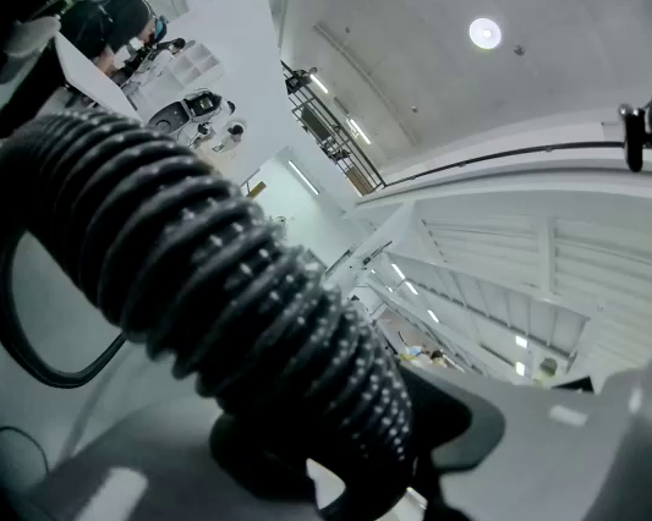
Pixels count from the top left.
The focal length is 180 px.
With the spot at (277, 203) set to zero depth, the spot at (362, 138) sits at 1.54 m.
The distance of the spot at (363, 212) from the spot at (522, 268) is about 3.21 m.
The spot at (278, 133) and the spot at (204, 143) differ in depth, and the closer of them is the spot at (204, 143).
In this image, the depth of the spot at (363, 212) is roughly 4.07 m.
The spot at (317, 210) appears at a camera distance of 5.74 m.
The camera sees the spot at (522, 268) at a depth of 1.53 m.
